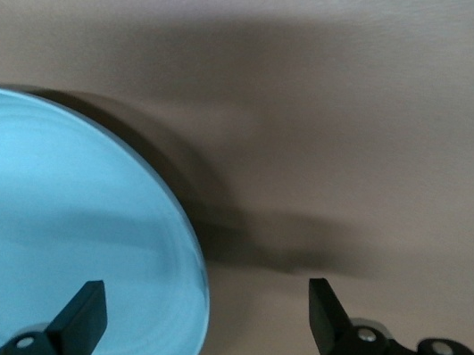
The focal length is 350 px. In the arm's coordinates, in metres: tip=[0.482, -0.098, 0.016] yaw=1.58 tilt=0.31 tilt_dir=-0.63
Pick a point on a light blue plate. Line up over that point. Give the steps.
Light blue plate: at (54, 208)
Where the gripper would land: (220, 249)
Gap right in the picture ≈ -0.096 m
Gap up in the picture ≈ 0.019 m
Picture right, in the arm's axes = (cos(yaw), sin(yaw)) = (cos(1.58), sin(1.58)) = (-0.009, 1.000)
Picture up, in the arm's axes = (-sin(yaw), cos(yaw)) = (-1.000, -0.009)
Move = gap right × picture right + gap up × picture up = -0.096 × (-0.009, 1.000) + 0.019 × (-1.000, -0.009) = (-0.018, -0.096) m
Target = tip + move = (0.482, -0.098) + (-0.018, -0.096) = (0.464, -0.194) m
Length of the move = √((-0.018)² + (-0.096)²) = 0.098 m
Lined up before moving (within 0.02 m)? 0.098 ≥ 0.02, so no
